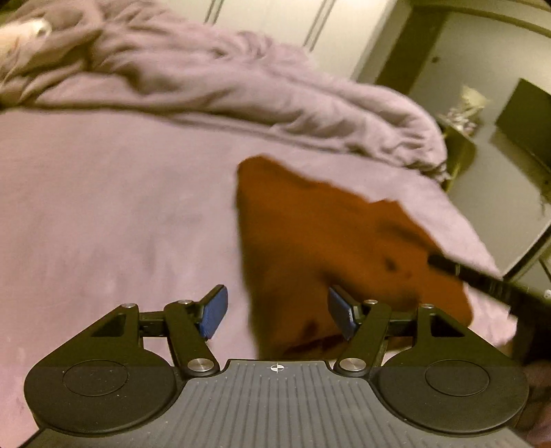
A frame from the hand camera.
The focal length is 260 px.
Prompt: Estimate the true distance between the surface at (409, 34) and the surface at (333, 418).
Response: The distance of the surface at (409, 34) from the surface at (333, 418) is about 162.6 inches.

Prompt: what depth is the surface at (172, 191) at
Response: The camera sees the surface at (172, 191) at a depth of 11.7 inches.

Prompt: At which pixel can you see the purple bed, and how far away, in inches?
Response: (103, 213), 9.2 inches

